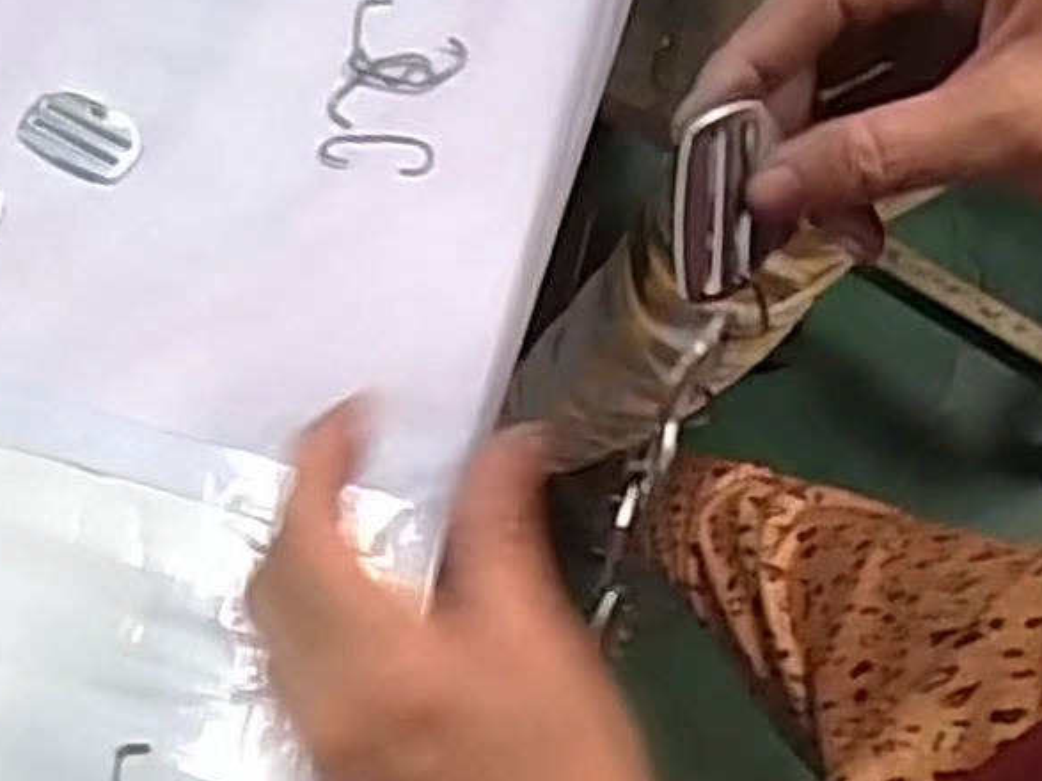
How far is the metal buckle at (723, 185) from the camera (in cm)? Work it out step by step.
Opposite edges: (729, 102), (705, 304)
Real size ~ 4.5 cm
Apparent size = sqrt((729 - 705)**2 + (304 - 102)**2) = 203 px
Focal length ~ 1390 px
Depth = focal length * real size / apparent size = 1390 * 4.5 / 203 = 30.8 cm
